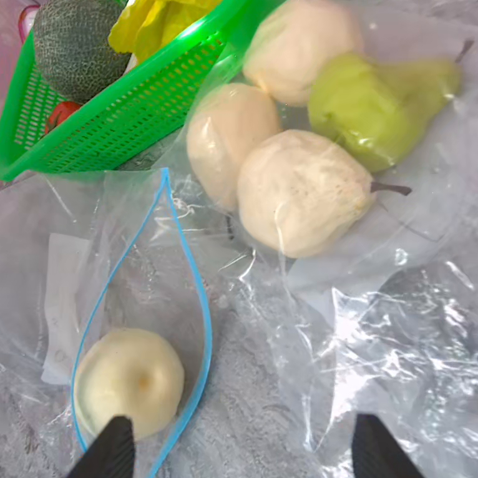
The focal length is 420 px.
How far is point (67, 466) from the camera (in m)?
0.36
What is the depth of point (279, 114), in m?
0.32
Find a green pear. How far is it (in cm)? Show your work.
Pixel: (373, 105)
Edge pixels: (335, 57), (426, 128)
Apparent span = √((426 - 335)² + (128 - 57)²) = 115 px
Physical span ≈ 6.7 cm
Distance = focal length × physical span / apparent span = 420 × 6.7 / 115 = 24.5 cm
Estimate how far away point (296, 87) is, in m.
0.29
